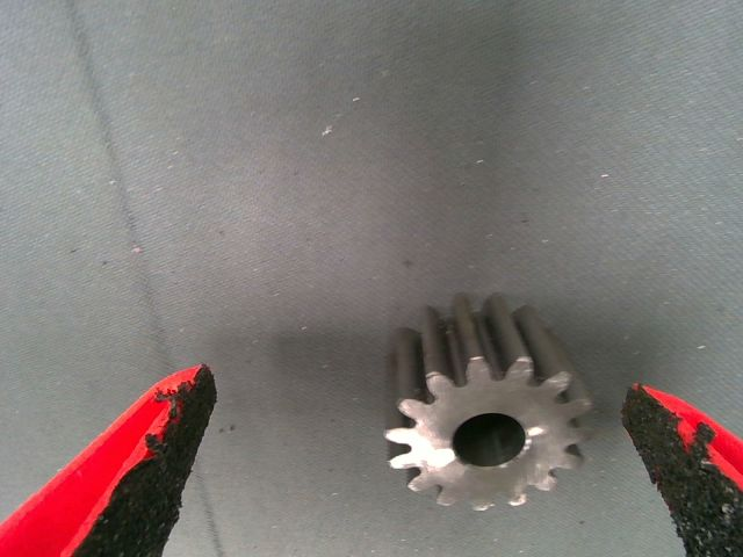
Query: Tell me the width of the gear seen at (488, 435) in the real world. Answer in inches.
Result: 1.4 in
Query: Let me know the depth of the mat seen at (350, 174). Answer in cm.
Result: 9.0 cm
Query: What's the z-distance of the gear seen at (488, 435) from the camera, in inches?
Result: 3.7 in
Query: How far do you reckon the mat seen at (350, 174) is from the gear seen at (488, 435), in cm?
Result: 6.1 cm
